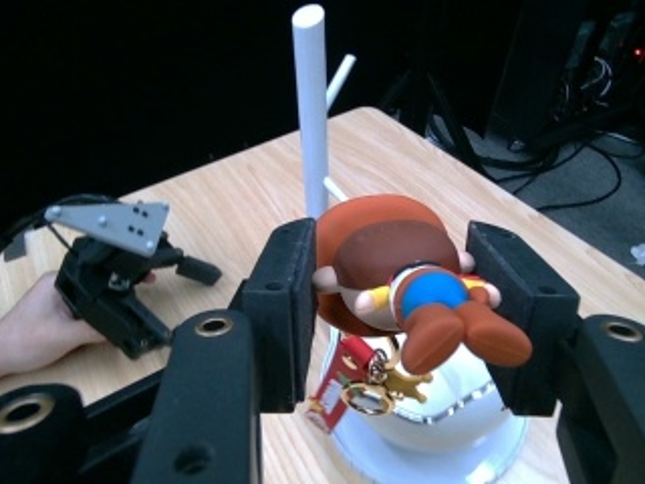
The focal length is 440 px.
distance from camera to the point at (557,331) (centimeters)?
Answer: 7.0 centimeters
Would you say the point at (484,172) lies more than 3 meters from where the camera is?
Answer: no
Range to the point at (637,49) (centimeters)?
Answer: 155.4 centimeters
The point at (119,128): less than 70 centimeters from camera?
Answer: no
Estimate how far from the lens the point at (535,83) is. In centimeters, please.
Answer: 139.2 centimeters
